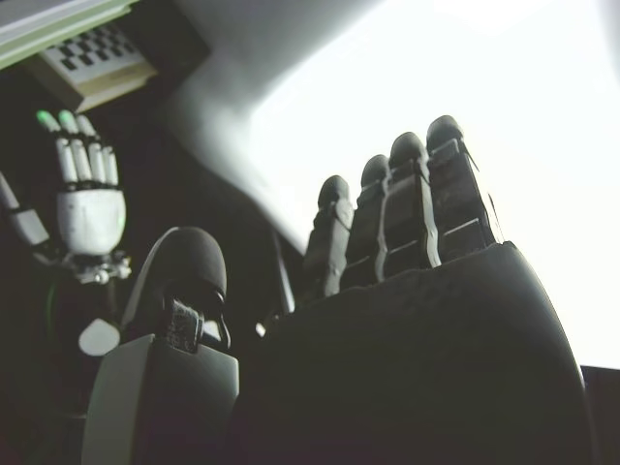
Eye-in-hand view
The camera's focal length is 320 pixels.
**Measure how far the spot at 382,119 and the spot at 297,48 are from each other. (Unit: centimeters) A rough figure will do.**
14 cm.

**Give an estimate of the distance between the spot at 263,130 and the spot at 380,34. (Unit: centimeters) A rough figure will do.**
25 cm.

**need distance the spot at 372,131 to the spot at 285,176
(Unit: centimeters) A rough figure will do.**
21 cm.

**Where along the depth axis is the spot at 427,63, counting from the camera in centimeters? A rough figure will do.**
36 cm.

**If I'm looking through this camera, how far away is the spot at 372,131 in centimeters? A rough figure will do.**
45 cm.

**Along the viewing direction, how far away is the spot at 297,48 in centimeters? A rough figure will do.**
41 cm.

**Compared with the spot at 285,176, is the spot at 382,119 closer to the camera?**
Yes.

